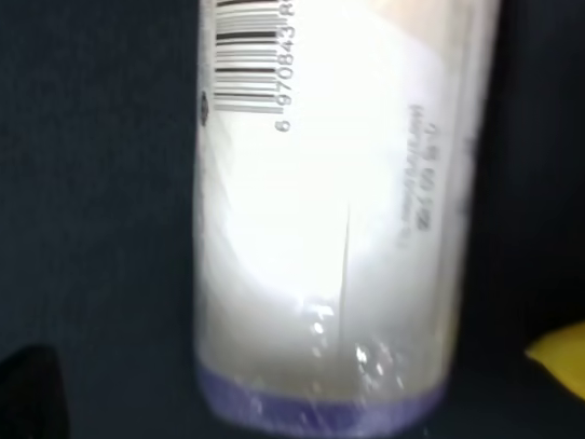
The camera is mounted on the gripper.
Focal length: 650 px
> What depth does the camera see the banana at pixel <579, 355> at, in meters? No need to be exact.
0.18m.
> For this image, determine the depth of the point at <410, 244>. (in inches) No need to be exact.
5in.
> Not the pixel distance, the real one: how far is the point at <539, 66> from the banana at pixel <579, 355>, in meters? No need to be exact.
0.08m.
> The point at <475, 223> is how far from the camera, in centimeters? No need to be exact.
19cm.
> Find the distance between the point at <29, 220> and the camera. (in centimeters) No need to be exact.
19cm.
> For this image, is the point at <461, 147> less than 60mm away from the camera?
No.
